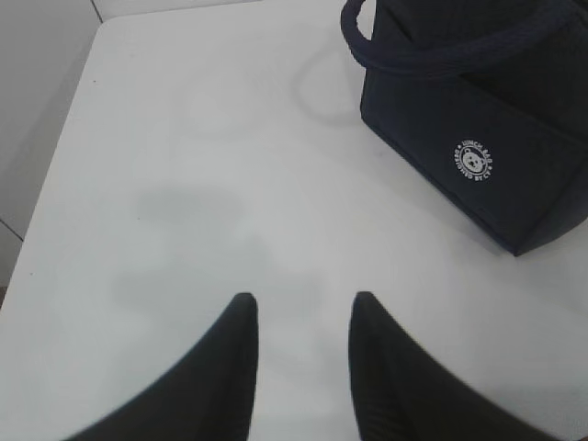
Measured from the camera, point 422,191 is 42 centimetres away.
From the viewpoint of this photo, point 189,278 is 39 centimetres away.
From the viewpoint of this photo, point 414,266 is 38 centimetres away.
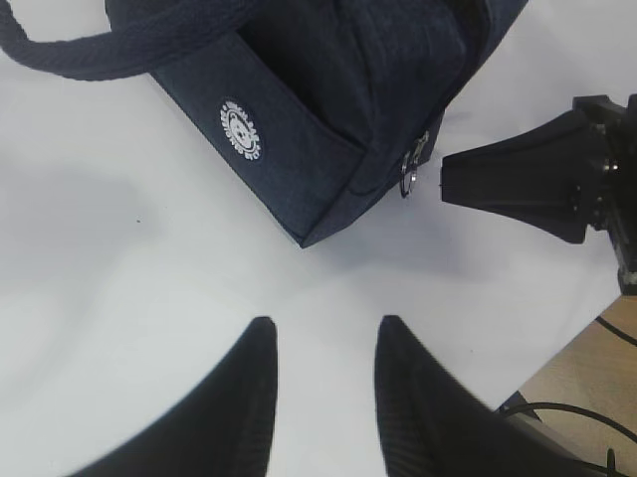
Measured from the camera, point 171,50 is 16 centimetres away.
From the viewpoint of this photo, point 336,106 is 20 centimetres away.
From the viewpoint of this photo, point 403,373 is 9 centimetres away.
